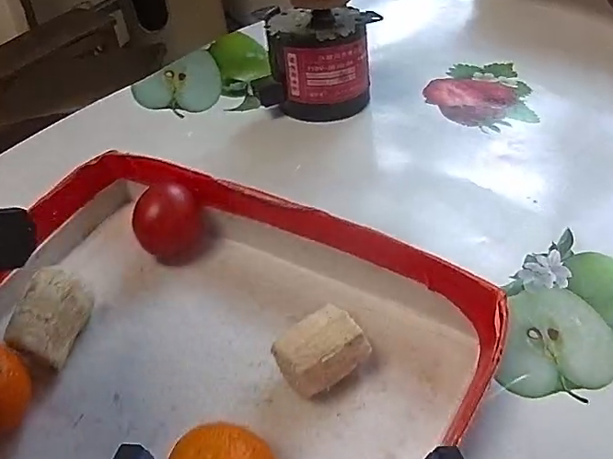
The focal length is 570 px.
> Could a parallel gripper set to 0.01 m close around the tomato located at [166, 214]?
No.
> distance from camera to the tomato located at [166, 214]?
Approx. 233 mm.
